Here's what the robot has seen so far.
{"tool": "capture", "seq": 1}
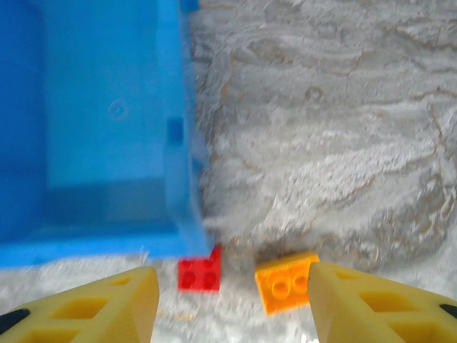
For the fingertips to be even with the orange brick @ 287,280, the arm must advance 80 mm.
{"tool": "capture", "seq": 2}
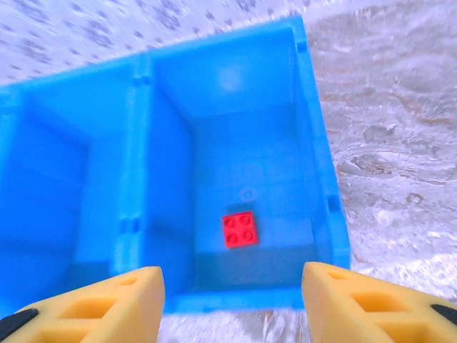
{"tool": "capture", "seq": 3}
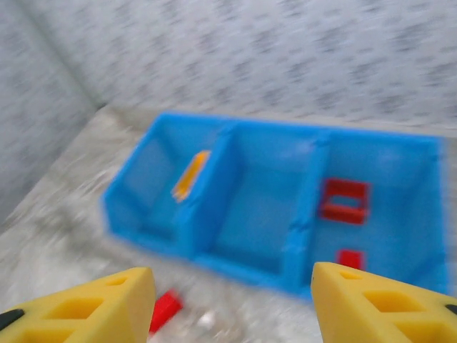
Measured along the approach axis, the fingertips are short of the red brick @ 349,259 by 225 mm.
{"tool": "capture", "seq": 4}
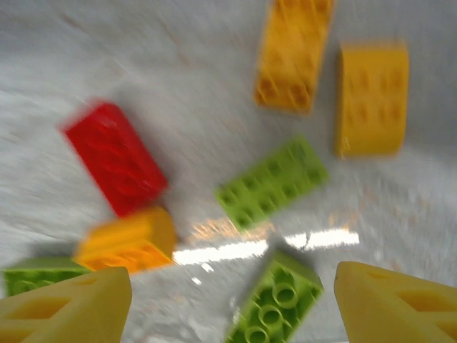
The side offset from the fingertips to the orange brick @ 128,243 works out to 57 mm to the left.
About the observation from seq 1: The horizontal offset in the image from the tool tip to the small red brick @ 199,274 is 23 mm to the left.
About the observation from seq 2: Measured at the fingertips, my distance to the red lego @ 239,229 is 187 mm.
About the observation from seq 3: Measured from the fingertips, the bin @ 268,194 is 413 mm away.
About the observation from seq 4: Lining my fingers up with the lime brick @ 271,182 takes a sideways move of 24 mm to the right.
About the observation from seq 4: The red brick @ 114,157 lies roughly 106 mm from the fingertips.
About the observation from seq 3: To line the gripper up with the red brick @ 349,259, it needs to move 166 mm to the right.
